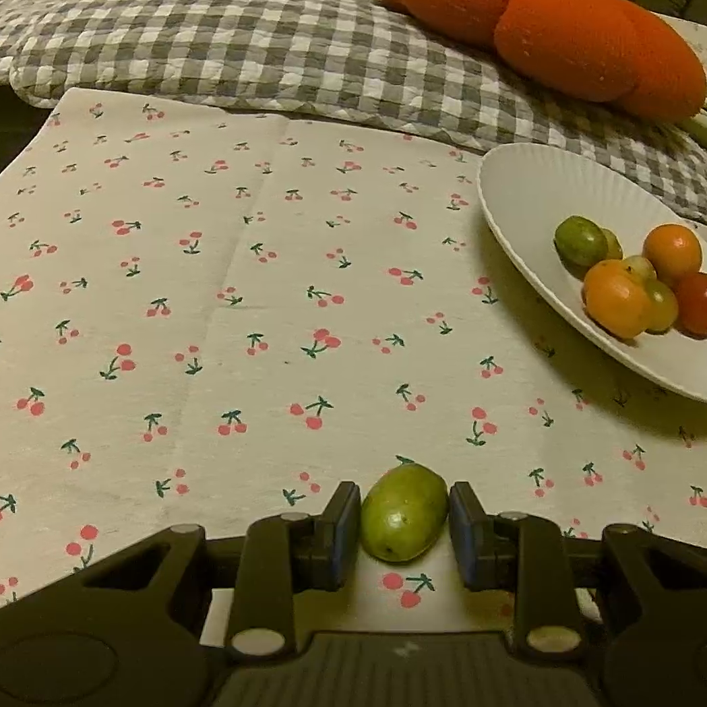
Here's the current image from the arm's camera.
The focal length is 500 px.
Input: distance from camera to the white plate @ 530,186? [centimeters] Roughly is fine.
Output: 29
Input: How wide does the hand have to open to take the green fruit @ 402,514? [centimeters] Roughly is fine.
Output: 3
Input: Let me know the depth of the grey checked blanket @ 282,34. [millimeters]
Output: 311
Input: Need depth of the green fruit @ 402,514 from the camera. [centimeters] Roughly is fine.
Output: 15
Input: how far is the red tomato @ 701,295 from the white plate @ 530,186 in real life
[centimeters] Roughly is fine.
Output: 12
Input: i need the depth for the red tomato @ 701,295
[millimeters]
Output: 254
